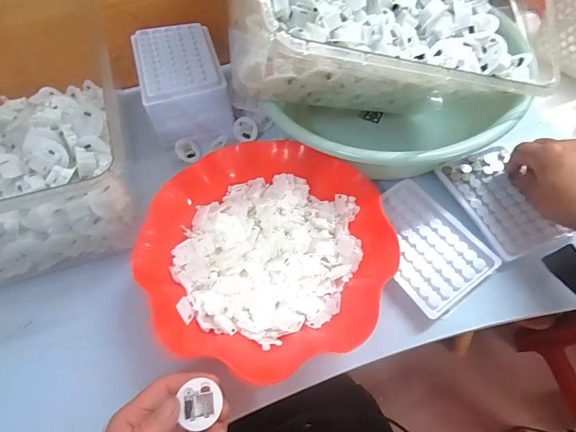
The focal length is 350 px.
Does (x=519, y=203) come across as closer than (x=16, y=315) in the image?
No

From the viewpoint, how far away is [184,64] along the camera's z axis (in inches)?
16.92

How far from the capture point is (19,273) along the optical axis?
0.35m

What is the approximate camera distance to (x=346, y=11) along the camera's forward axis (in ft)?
1.01

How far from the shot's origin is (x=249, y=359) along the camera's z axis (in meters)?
0.28

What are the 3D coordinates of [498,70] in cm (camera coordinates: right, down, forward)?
(20.2, -14.0, 34.1)

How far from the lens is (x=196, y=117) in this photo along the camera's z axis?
0.43m

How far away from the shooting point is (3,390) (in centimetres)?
31.7

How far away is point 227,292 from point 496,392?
95.4 centimetres

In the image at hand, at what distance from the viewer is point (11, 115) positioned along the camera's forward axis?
1.244 ft

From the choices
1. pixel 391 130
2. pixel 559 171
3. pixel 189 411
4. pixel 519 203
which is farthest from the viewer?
pixel 391 130

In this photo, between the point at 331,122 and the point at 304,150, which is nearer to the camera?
the point at 304,150

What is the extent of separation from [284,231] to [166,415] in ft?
0.61

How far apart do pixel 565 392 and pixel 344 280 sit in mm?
843

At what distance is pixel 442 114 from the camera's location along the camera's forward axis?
46.4cm

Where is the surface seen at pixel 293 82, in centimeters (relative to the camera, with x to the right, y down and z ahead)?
(0.5, -11.8, 31.2)

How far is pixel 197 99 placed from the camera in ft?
1.37

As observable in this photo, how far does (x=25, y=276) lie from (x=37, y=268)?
0.01 metres

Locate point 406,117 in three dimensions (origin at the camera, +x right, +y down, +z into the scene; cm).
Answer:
(15.7, -13.1, 46.9)

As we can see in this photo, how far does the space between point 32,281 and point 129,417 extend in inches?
7.67

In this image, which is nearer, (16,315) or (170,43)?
(16,315)

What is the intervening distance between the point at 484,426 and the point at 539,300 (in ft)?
2.61

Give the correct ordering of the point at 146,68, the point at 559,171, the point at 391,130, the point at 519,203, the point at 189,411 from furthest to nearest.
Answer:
the point at 391,130 > the point at 146,68 > the point at 519,203 > the point at 559,171 > the point at 189,411
